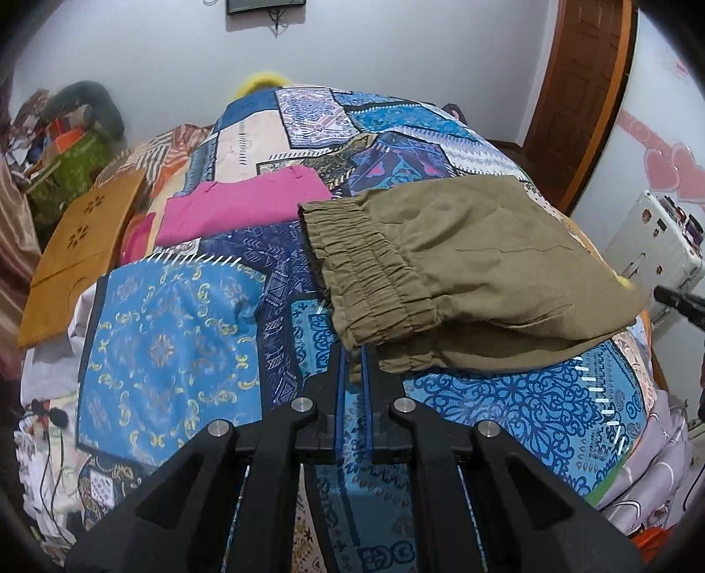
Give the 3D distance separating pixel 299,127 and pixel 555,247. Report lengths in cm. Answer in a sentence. The direct distance between pixel 299,127 and pixel 555,247 works out to 58.3 centimeters.
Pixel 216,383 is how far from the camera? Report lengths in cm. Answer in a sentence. The range from the camera to pixel 216,383 is 18.8 centimeters.
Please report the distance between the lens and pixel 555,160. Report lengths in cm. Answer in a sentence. The distance between the lens and pixel 555,160 is 155.1 centimeters.
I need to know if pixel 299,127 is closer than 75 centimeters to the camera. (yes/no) Yes
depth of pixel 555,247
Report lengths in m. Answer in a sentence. Pixel 555,247 lies at roughly 0.193 meters from the camera.
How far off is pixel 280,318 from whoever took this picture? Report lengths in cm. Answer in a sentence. The camera is separated from pixel 280,318 by 22.4 centimeters.
